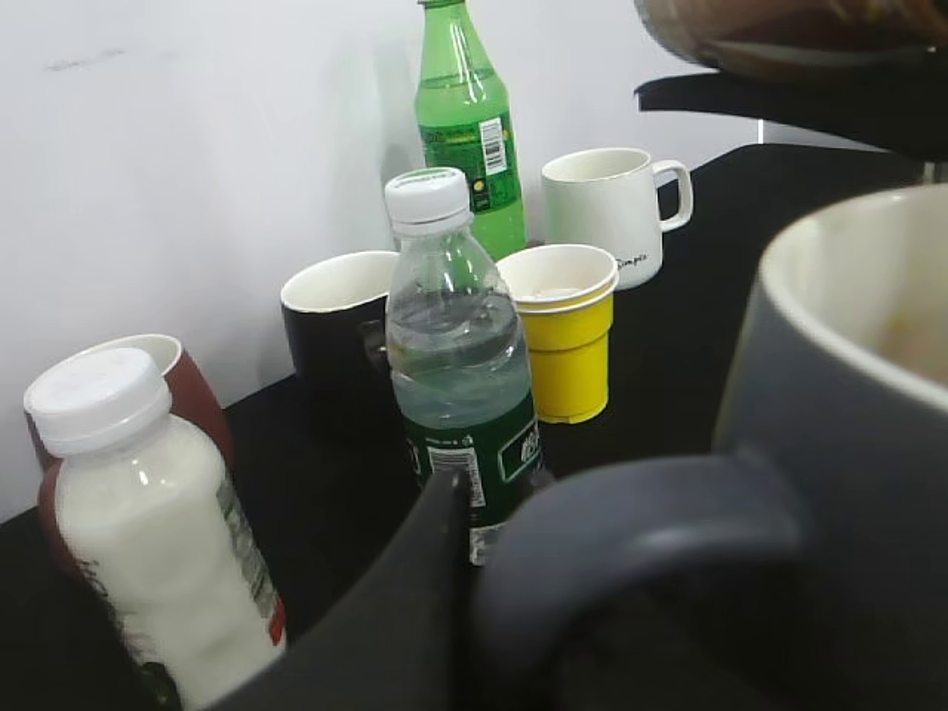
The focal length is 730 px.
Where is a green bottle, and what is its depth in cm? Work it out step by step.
Pixel: (468, 119)
Endpoints: (422, 135), (511, 121)
Apparent size = √((511 - 422)² + (135 - 121)²) = 90 px
Actual size ≈ 5.8 cm
Distance = focal length · actual size / apparent size = 730 · 5.8 / 90 = 47.0 cm
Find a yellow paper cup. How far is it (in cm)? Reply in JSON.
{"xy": [565, 328], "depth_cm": 38.0}
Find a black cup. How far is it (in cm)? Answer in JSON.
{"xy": [336, 310], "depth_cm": 39.3}
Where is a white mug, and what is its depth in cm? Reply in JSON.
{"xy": [605, 208], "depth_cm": 53.2}
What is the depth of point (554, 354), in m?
0.389
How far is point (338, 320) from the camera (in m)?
0.394
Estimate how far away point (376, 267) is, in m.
0.458
